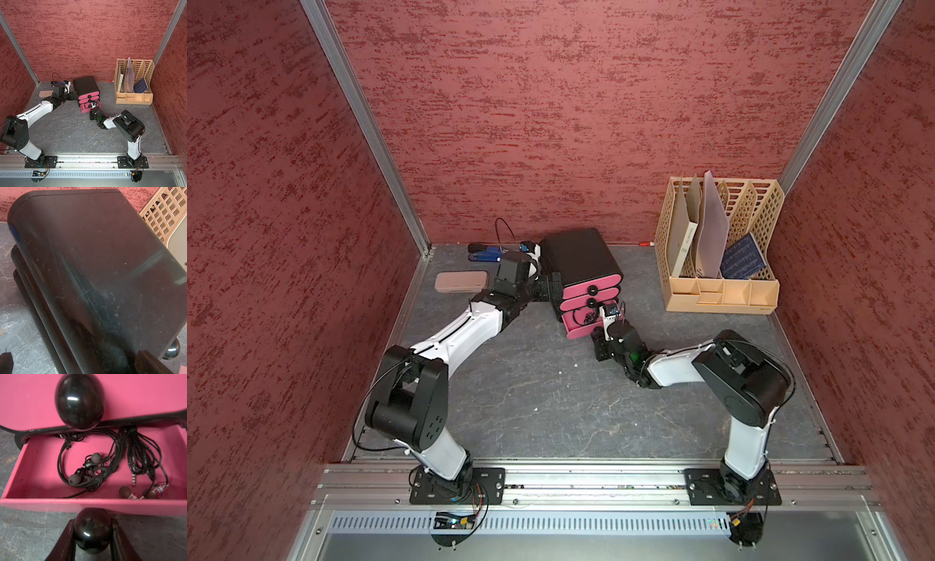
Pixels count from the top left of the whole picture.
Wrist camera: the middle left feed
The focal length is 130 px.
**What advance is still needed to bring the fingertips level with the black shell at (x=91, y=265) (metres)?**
0.058 m

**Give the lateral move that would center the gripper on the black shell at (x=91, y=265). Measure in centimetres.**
Right: 1.6 cm

